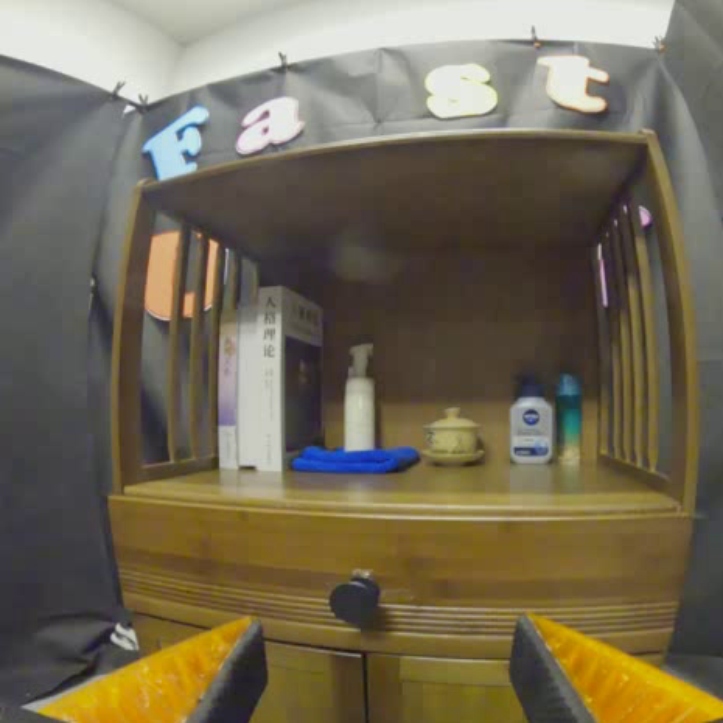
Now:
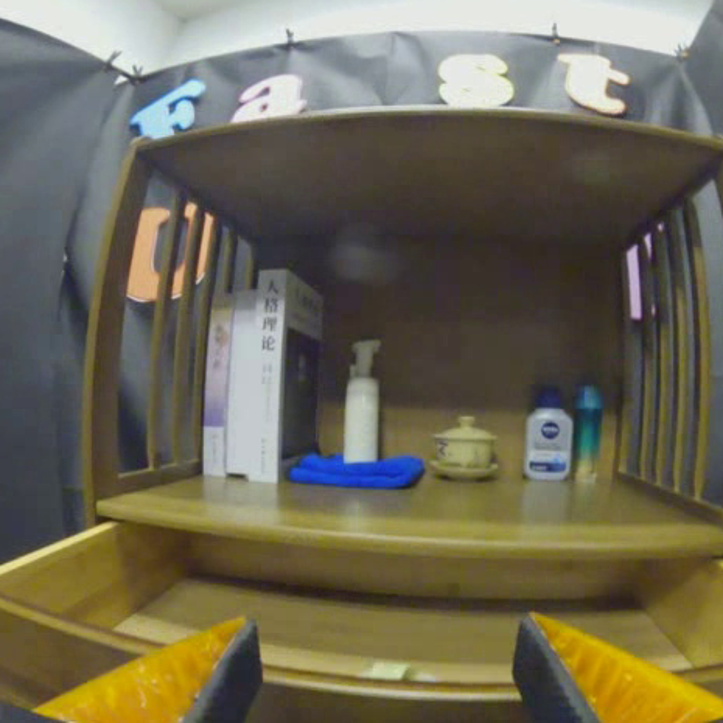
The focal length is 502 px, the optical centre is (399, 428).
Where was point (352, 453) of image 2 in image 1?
[351, 444]
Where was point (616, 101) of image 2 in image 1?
[597, 100]
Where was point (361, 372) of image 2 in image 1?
[357, 373]
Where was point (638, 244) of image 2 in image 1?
[603, 239]
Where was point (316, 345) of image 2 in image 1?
[316, 351]
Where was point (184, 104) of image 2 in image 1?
[190, 131]
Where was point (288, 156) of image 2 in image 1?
[282, 183]
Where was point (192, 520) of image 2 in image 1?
[207, 502]
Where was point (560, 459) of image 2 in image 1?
[542, 443]
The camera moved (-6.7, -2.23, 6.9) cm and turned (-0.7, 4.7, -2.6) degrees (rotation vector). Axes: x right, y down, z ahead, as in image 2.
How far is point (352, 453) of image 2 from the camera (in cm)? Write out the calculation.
In image 1: (351, 444)
Lens distortion: small
Without the rotation = (351, 444) rotated by (0.7, -4.7, 2.6) degrees = (309, 435)
Disparity in x = 309 − 352 = -43 px
Pixels from centre = 309 − 399 = -90 px
Depth = (focal length × move right − pixels from centre × move ahead) / disparity = (502 × (-6.7) − (-90) × 6.9) / (-43) = (-3363.4 − (-621)) / (-43) = -2742.4 / (-43) = 63.8 cm
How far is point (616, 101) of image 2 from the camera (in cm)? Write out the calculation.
In image 1: (597, 100)
Lens distortion: too large to triangulate
Depth ≈ 86.9 cm
